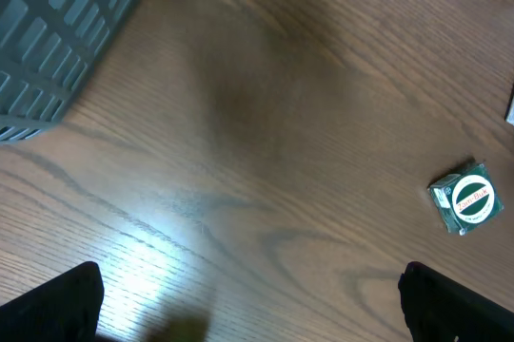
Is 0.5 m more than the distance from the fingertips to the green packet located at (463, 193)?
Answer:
yep
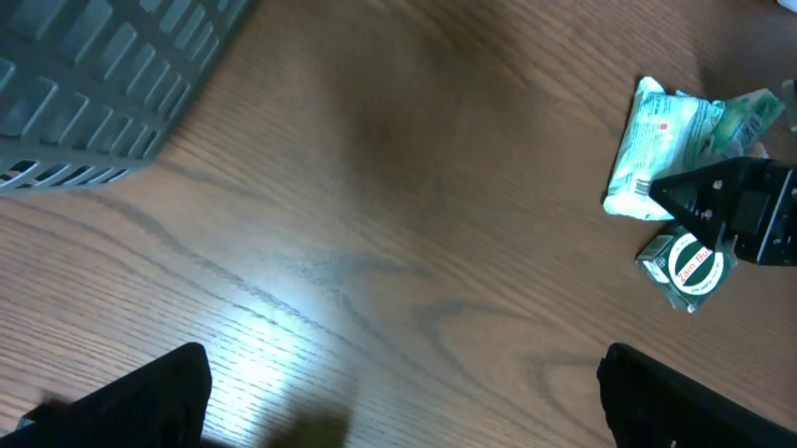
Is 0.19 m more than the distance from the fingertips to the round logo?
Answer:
nope
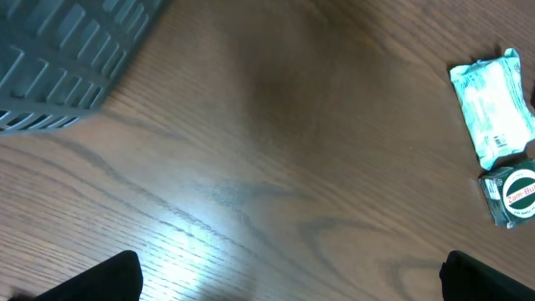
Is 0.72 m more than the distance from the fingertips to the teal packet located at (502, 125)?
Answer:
yep
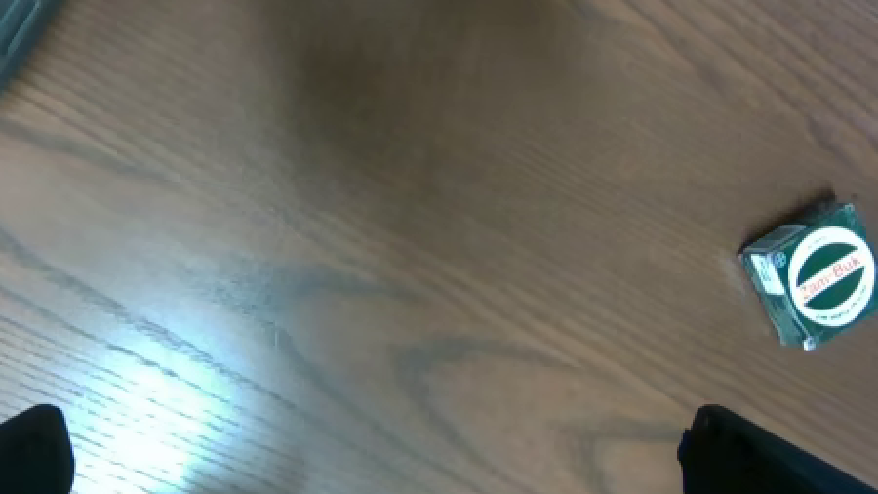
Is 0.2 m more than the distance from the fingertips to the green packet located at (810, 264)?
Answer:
nope
